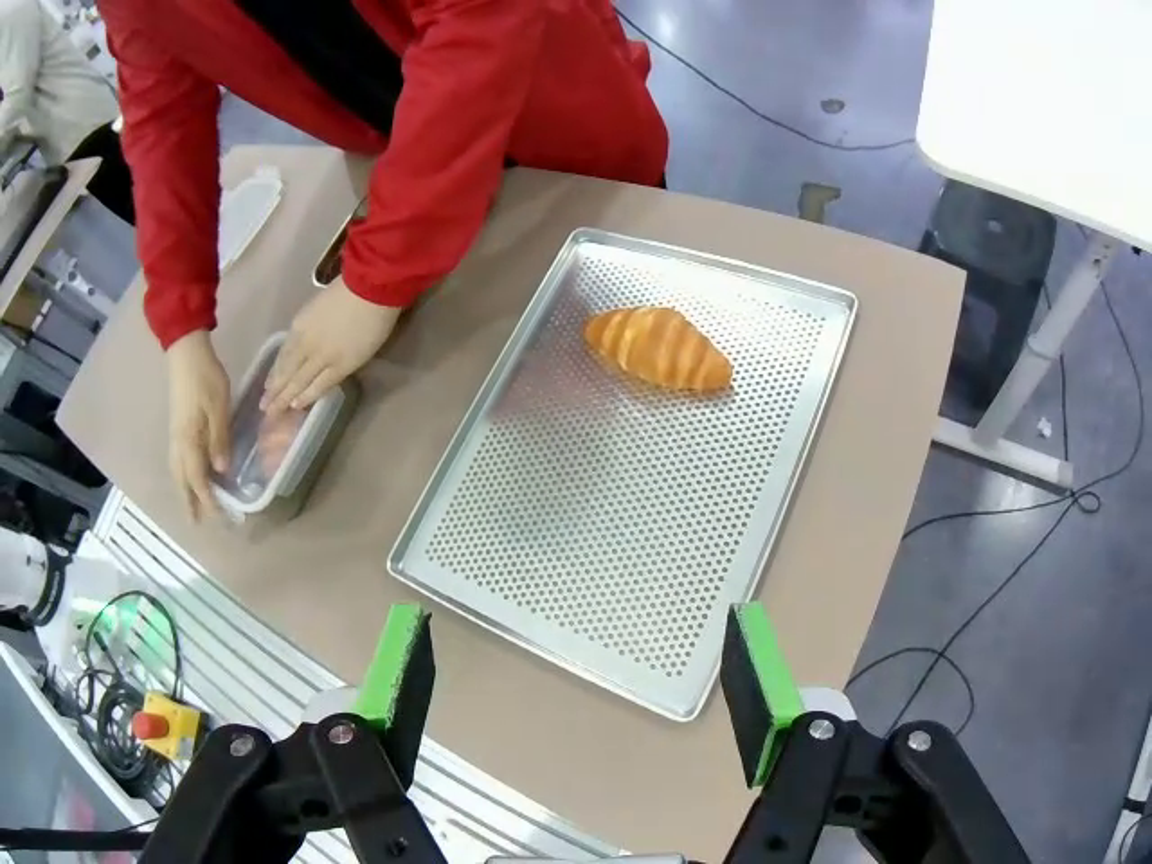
- Is a small cleared corner of the counter enough for the croissant seen at 654,342 if it's enough for the large perforated metal tray seen at 598,513?
[A] no
[B] yes
- B
- If this photo were cut into a left photo and a right photo, which one, right or left, would the container seen at 281,450 mostly fit into?
[A] right
[B] left
- B
- Would a computed width ratio of the large perforated metal tray seen at 598,513 over the croissant seen at 654,342 below one be a mistake?
[A] yes
[B] no
- A
